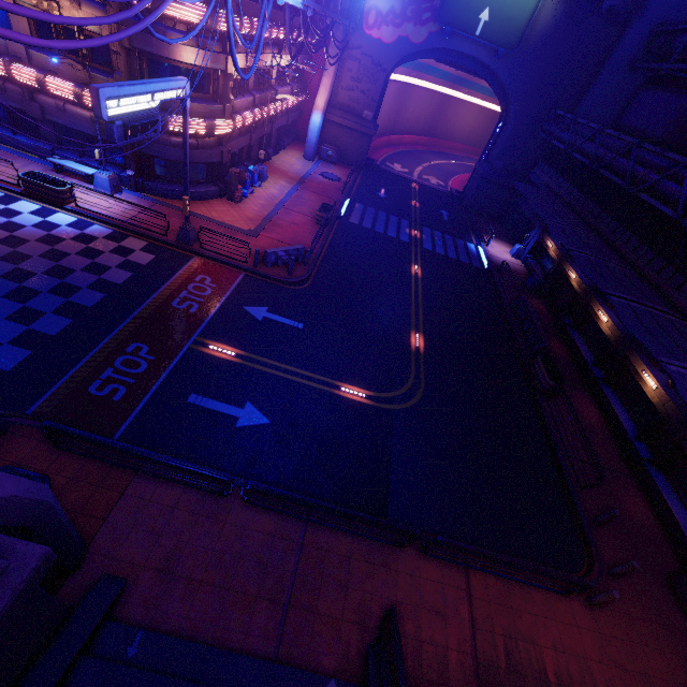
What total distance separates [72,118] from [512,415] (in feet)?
90.8

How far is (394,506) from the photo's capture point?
1127 centimetres

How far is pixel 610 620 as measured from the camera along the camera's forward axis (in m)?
10.4

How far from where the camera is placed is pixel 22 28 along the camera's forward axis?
16812 mm

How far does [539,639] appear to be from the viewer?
9.48 meters

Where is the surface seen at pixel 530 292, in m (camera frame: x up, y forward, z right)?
(3.95, 26.62, 14.52)

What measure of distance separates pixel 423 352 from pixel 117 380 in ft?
43.4

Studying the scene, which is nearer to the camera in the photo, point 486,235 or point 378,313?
point 378,313

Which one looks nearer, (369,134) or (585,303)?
(585,303)

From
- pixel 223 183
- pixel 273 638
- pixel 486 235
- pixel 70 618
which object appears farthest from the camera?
pixel 486 235

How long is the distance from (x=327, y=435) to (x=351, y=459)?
1214mm

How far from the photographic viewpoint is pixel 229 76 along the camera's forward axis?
19234 millimetres

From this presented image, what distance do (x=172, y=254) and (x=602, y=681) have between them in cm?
2234

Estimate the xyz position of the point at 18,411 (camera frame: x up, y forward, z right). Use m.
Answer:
(-2.00, 10.09, -9.53)

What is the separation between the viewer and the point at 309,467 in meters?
11.4

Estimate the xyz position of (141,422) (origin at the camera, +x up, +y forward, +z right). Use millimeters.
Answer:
(-2500, 10883, -6411)

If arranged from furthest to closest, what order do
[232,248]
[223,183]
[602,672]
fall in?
[223,183] → [232,248] → [602,672]

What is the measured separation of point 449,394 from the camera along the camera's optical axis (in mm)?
15898

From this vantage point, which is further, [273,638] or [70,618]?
[273,638]

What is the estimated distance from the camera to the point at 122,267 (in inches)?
622

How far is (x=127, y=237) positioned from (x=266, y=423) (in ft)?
42.2

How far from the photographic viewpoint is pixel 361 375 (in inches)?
598

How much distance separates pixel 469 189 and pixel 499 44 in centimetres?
1264
